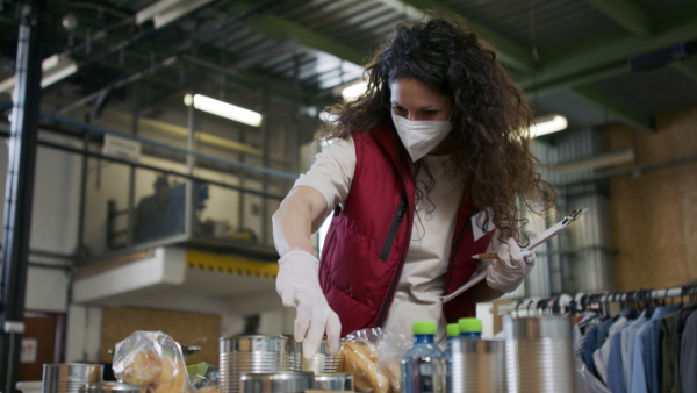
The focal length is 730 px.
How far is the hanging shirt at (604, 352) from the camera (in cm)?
383.2
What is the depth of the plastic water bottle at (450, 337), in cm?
132.5
